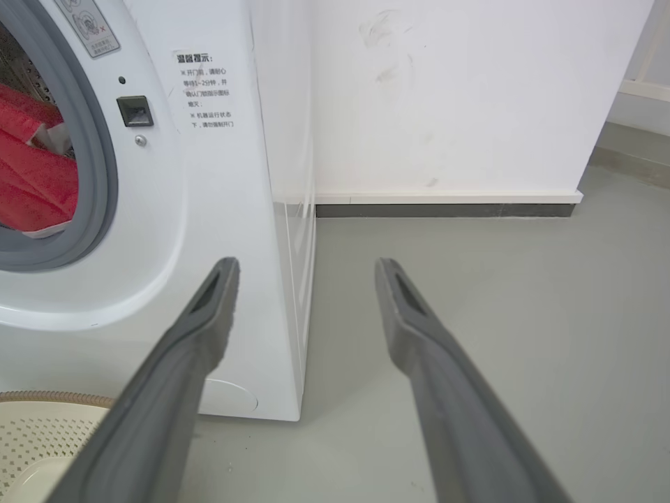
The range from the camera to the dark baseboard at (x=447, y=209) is 95.7 centimetres.
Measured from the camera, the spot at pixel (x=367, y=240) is 91.4 centimetres away.
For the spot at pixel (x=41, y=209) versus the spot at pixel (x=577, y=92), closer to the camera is the spot at pixel (x=41, y=209).
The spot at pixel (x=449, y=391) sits 7.0 centimetres from the camera.
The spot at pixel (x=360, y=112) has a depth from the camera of 80.7 centimetres.
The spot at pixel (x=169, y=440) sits 6.1 centimetres from the camera.
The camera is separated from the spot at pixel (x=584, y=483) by 47.5 centimetres.
